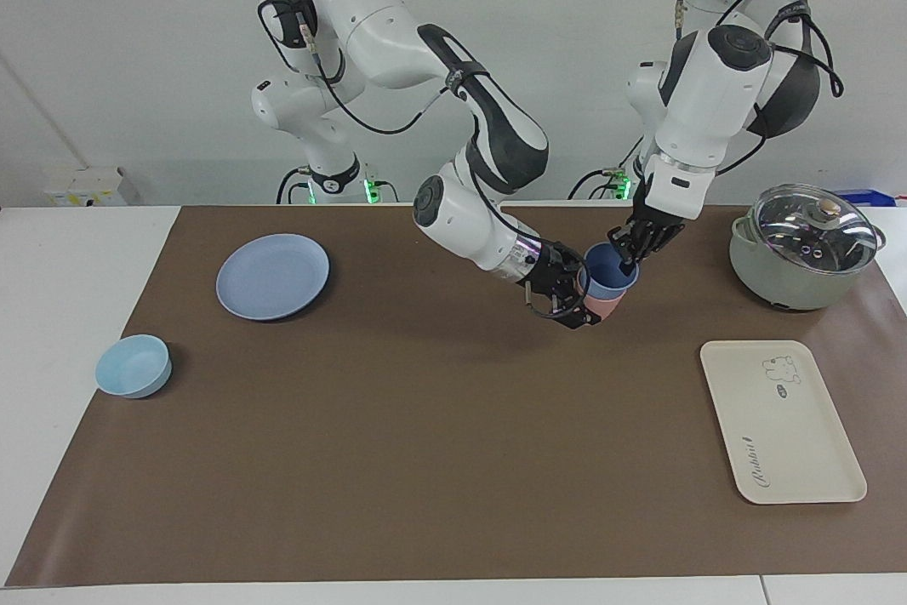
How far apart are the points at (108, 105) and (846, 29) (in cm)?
230.3
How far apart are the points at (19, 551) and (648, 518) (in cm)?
97.0
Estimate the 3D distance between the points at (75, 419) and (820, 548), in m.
1.26
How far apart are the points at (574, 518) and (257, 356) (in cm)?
65.0
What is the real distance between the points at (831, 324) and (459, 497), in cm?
82.4
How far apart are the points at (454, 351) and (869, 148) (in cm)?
185.8
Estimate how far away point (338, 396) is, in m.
0.95
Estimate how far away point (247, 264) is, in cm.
111.4
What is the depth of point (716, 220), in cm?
123.3
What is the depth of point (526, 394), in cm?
96.3
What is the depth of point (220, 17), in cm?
146.5
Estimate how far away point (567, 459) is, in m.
0.89
